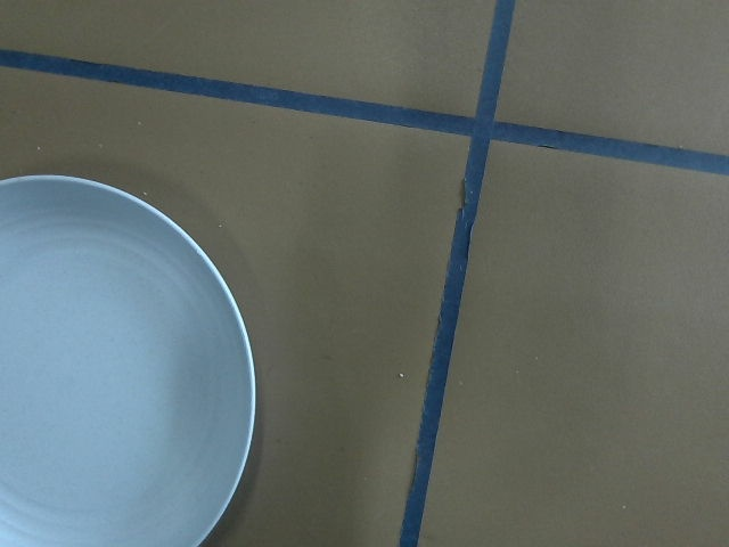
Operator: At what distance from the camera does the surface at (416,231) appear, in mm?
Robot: about 288 mm
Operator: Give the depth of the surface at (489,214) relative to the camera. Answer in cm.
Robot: about 28.5 cm
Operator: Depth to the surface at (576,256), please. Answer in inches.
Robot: about 11.1 in
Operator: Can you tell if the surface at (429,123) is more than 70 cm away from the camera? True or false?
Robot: false
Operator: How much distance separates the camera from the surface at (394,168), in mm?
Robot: about 289 mm
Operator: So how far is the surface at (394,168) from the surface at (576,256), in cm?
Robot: about 10.9 cm
